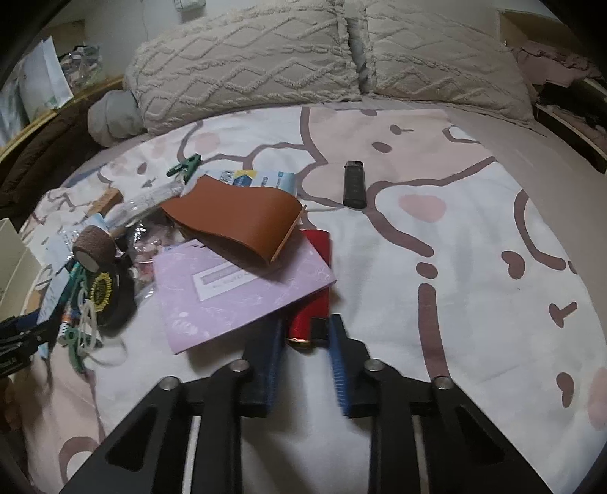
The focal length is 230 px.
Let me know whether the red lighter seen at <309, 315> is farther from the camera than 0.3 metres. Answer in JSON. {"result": false}
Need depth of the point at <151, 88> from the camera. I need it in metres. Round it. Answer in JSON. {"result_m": 0.43}
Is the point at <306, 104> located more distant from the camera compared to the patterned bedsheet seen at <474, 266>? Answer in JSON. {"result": true}
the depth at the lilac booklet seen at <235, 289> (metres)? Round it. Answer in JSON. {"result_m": 0.12}
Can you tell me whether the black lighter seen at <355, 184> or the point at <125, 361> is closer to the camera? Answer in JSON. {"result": "point at <125, 361>"}
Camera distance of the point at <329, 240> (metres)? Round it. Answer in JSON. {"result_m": 0.15}
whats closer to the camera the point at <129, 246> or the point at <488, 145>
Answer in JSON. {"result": "point at <129, 246>"}
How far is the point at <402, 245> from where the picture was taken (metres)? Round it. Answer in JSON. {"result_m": 0.15}
